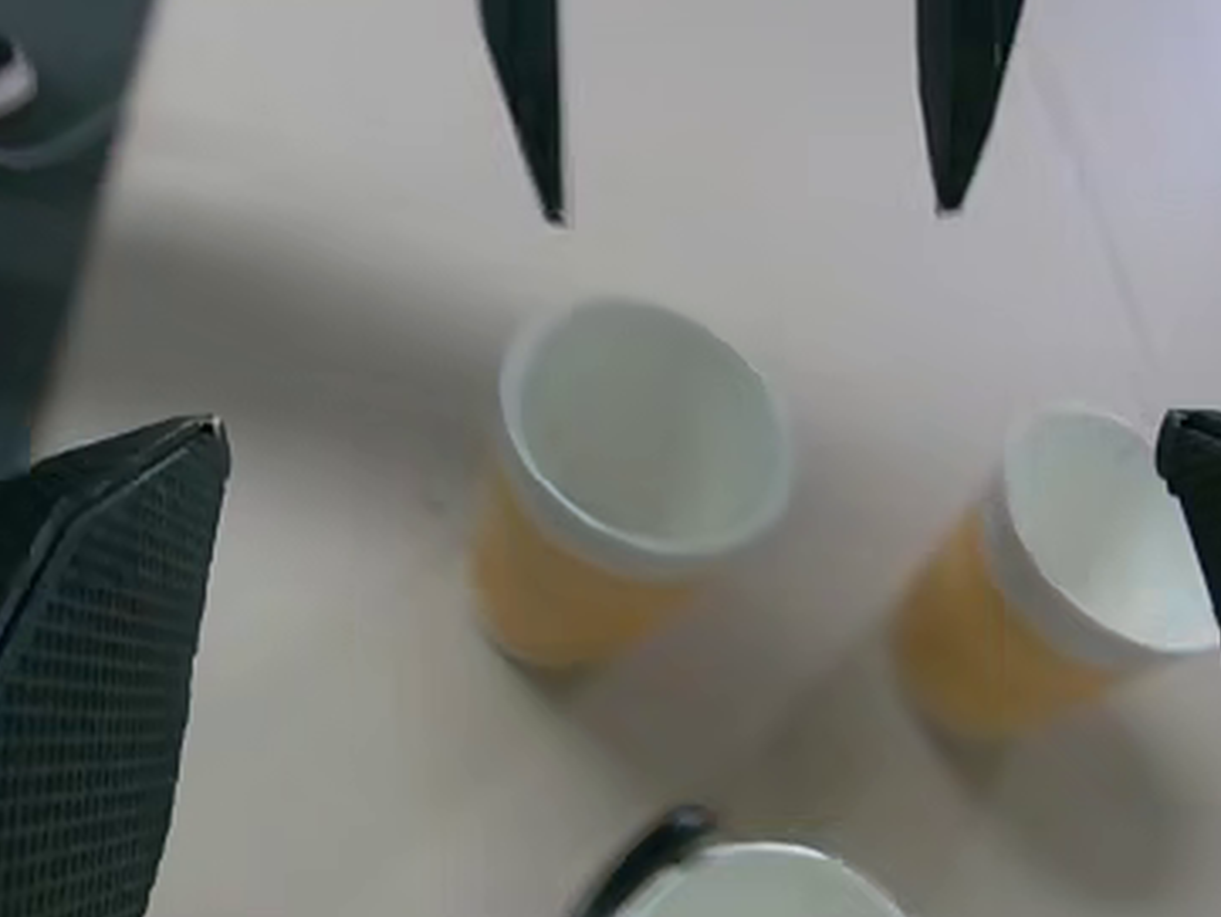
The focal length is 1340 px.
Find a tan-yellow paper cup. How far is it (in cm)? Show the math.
Position in the image: (644, 438)
Endpoints: (610, 654), (664, 310)
Span in pixels = √((664 − 610)² + (654 − 310)²) = 348 px
Real span ≈ 9.3 cm
Depth = focal length × real span / span in pixels = 1340 × 9.3 / 348 = 35.8 cm
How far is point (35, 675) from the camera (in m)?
0.069
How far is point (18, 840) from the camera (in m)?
0.066
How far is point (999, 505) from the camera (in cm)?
34.6
